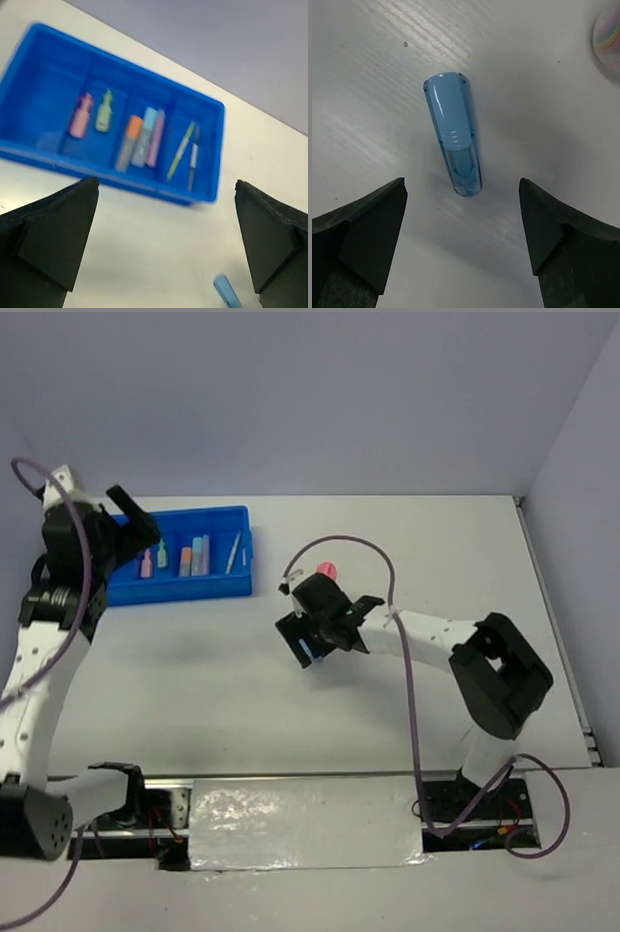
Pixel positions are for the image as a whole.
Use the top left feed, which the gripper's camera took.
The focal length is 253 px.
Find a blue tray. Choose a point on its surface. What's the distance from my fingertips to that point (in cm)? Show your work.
Where the fingertips would meet: at (164, 184), depth ~ 14.9 cm
Blue tray: at (34, 96), depth ~ 40.9 cm
Forward = object depth - fingertip depth = 40.9 - 14.9 = 26.0 cm
Right of the fingertips ~ -22.5 cm
Down from the fingertips ~ -11.5 cm
Straight-line distance = sqrt(forward**2 + right**2 + down**2) = sqrt(26.0**2 + (-22.5)**2 + (-11.5)**2) = 36.3 cm
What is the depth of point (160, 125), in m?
0.477
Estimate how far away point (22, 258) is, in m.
0.078
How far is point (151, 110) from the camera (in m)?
0.479
